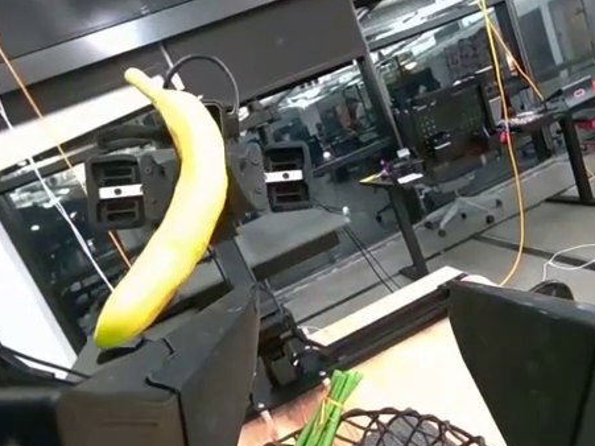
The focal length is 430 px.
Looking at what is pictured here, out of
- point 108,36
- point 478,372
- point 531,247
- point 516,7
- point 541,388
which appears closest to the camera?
point 541,388

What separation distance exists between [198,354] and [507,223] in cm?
367.2

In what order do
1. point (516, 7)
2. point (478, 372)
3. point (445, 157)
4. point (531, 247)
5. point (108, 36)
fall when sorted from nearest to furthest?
point (478, 372) → point (445, 157) → point (531, 247) → point (108, 36) → point (516, 7)

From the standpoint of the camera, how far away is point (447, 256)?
3199 mm

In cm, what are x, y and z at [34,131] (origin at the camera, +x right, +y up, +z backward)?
(-197.3, 69.0, -327.6)

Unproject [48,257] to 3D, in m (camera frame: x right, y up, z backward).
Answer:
(-1.973, -0.278, -3.446)

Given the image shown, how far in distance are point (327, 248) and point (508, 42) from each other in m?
4.016

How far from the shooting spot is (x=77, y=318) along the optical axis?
137.94 inches

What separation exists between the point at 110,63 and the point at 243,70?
1.006m

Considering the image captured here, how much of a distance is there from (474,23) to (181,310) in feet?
13.581

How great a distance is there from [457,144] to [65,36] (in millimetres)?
2824

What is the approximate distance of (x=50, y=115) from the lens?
10.782ft

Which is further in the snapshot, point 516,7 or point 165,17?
point 516,7

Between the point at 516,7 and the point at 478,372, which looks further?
the point at 516,7

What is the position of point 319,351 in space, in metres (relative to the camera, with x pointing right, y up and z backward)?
(0.040, -0.224, -0.739)

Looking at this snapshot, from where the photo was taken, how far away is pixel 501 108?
2.679m

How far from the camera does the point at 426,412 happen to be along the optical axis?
1.779ft

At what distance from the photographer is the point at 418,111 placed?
2362 mm

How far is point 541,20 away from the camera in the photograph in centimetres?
417.0

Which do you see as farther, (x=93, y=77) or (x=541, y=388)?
(x=93, y=77)

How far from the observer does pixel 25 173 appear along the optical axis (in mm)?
3342

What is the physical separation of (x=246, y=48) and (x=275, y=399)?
324.8 centimetres

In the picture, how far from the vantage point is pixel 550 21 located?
13.738 feet
